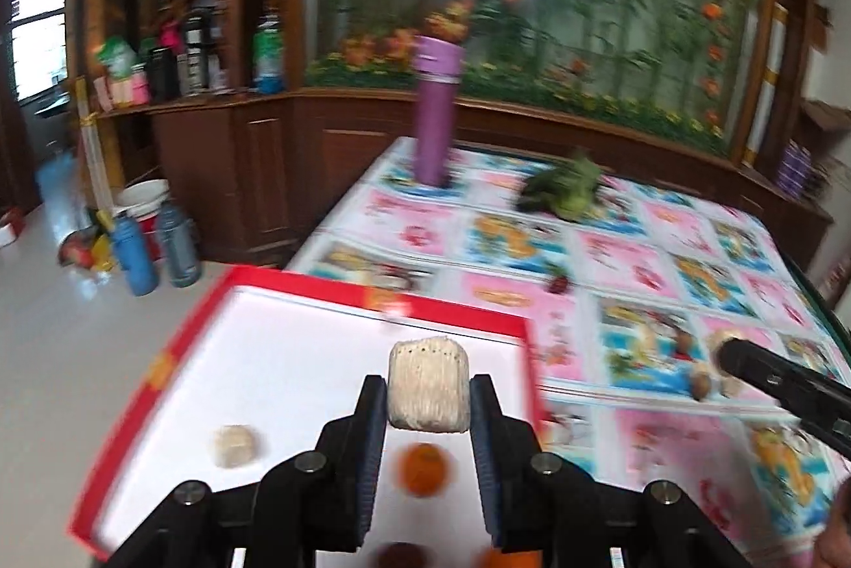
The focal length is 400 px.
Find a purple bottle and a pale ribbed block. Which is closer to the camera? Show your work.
Purple bottle: pixel (439, 113), depth: about 52.6 cm
Pale ribbed block: pixel (429, 391), depth: about 11.2 cm
Compare the depths: 11.2 < 52.6
Closer to the camera: pale ribbed block
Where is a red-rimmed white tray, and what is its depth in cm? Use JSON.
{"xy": [312, 295], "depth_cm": 32.8}
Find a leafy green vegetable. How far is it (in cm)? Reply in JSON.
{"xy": [565, 184], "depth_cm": 48.7}
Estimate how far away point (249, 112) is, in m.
1.249
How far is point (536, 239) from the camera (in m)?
0.483
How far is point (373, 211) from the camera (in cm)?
49.2
